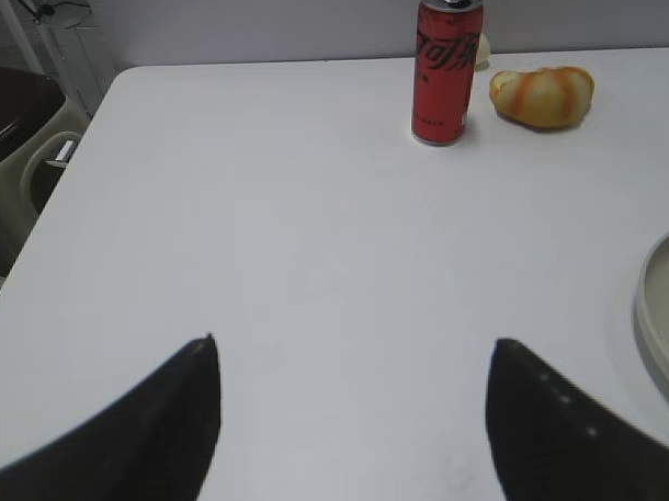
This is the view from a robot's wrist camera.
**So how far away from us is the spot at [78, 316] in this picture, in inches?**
~16.6in

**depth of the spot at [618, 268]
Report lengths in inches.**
~16.9in

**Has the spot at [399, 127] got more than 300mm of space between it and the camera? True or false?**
true

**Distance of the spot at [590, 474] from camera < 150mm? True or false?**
true

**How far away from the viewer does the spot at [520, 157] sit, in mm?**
~530mm

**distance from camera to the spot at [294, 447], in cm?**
~34.3cm

